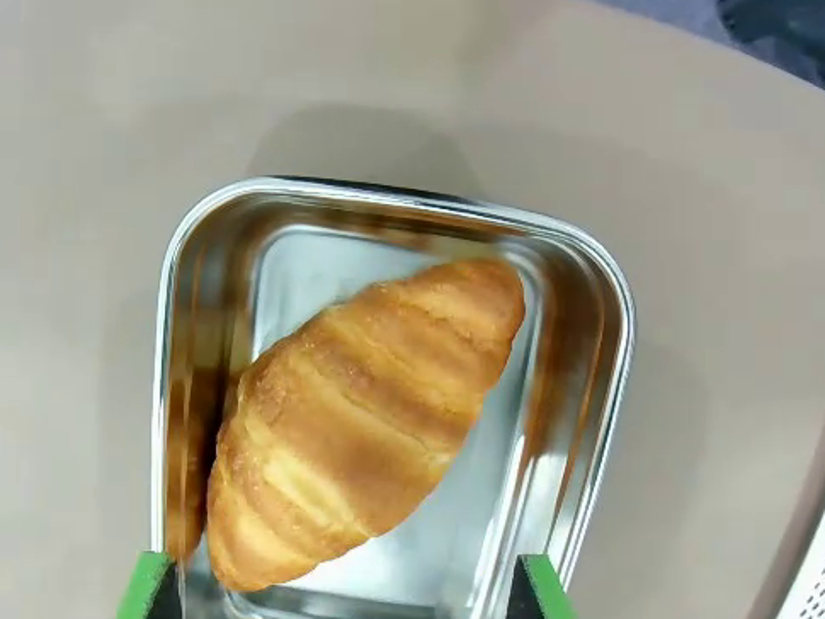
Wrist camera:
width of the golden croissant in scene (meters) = 0.066
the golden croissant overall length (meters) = 0.112
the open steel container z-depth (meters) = 0.160
